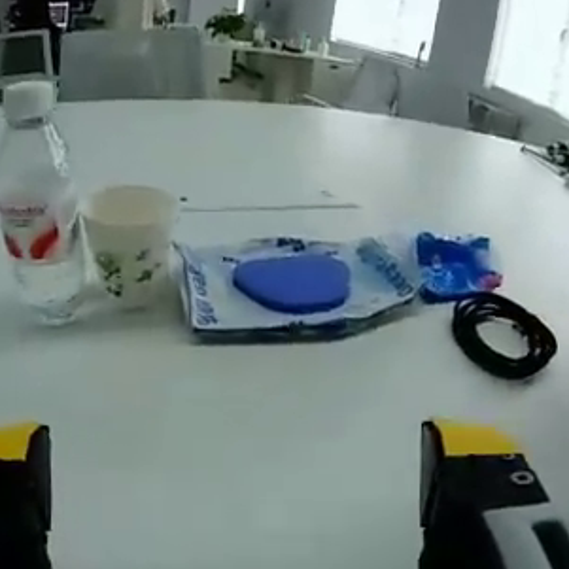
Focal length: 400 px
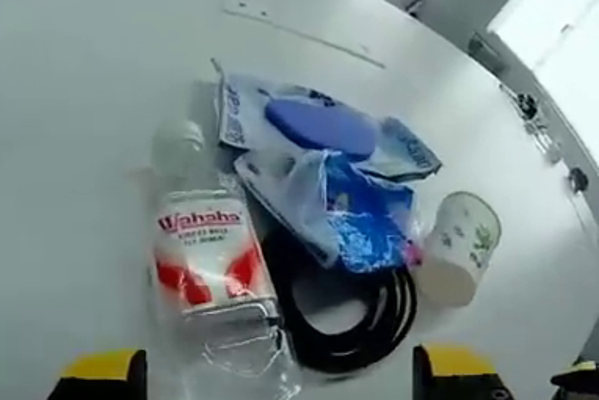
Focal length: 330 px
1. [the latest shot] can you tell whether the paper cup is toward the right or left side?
Right
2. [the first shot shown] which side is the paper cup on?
Left
